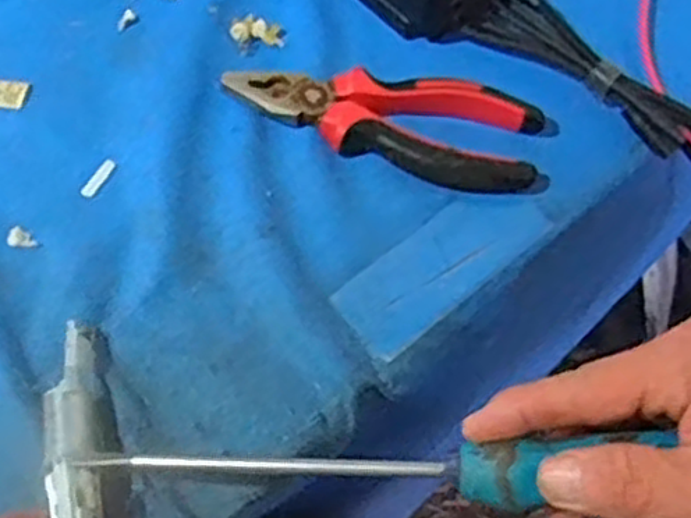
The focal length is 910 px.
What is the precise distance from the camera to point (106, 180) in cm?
43.9

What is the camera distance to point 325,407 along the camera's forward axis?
39.5 cm

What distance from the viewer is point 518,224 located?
451 mm

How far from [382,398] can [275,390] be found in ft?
0.159

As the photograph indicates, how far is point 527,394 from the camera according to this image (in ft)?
1.029

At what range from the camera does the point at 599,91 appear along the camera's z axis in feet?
1.584

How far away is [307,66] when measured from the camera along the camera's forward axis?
0.483 meters

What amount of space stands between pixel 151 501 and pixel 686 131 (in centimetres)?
32.1

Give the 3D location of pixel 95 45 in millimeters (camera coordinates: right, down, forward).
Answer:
(-131, -110, 477)

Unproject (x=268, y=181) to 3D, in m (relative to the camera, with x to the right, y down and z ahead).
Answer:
(-0.039, -0.036, 0.447)

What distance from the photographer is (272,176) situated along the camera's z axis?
0.448 meters

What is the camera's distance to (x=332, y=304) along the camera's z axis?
16.49 inches

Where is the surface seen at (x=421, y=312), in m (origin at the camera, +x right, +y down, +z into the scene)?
(0.034, 0.026, 0.422)

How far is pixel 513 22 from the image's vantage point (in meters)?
0.490

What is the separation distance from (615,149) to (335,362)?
7.49 inches
